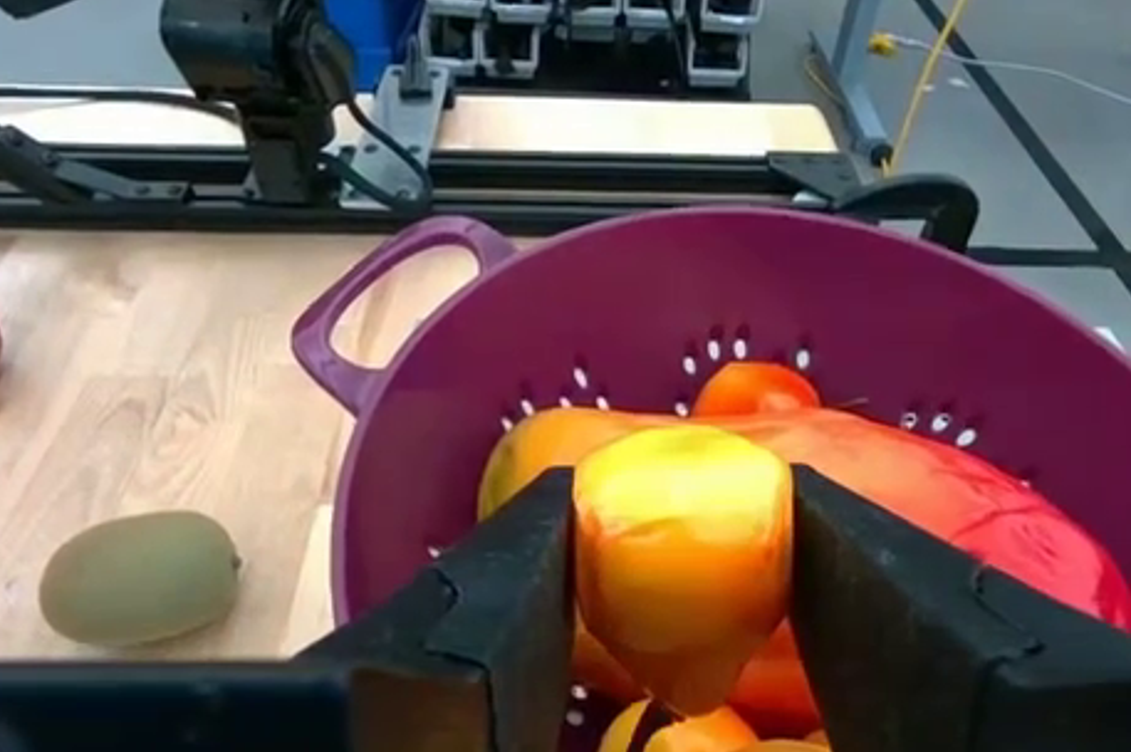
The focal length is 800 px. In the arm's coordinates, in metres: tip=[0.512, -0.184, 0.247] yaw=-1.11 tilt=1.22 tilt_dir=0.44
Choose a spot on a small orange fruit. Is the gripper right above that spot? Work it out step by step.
Small orange fruit: at (681, 540)
Spot straight below the gripper: (673, 493)
Gap right in the image ≈ -0.002 m
Gap up in the image ≈ -0.018 m
Image right, in the arm's axes = (cos(yaw), sin(yaw)) = (cos(-1.11), sin(-1.11)) = (0.445, -0.896)
Image up, in the arm's axes = (-sin(yaw), cos(yaw)) = (0.896, 0.445)
Move = gap right * image right + gap up * image up = -0.002 * (0.445, -0.896) + (-0.018) * (0.896, 0.445) = (-0.017, -0.006) m
Target = tip + move = (0.512, -0.184) + (-0.017, -0.006) = (0.495, -0.190) m
Length of the move = sqrt((-0.017)^2 + (-0.006)^2) = 0.018 m
Lined up (within 0.02 m)? 0.018 < 0.02, so yes
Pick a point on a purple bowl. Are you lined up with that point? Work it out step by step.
Purple bowl: at (988, 406)
Spot straight below the gripper: (673, 493)
Gap right in the image ≈ 0.076 m
Gap up in the image ≈ 0.055 m
Image right, in the arm's axes = (cos(yaw), sin(yaw)) = (cos(-1.11), sin(-1.11)) = (0.445, -0.896)
Image up, in the arm's axes = (-sin(yaw), cos(yaw)) = (0.896, 0.445)
Move = gap right * image right + gap up * image up = 0.076 * (0.445, -0.896) + 0.055 * (0.896, 0.445) = (0.083, -0.044) m
Target = tip + move = (0.512, -0.184) + (0.083, -0.044) = (0.595, -0.228) m
Length of the move = sqrt(0.083^2 + (-0.044)^2) = 0.094 m
Lined up (within 0.02 m)? 0.094 >= 0.02, so no
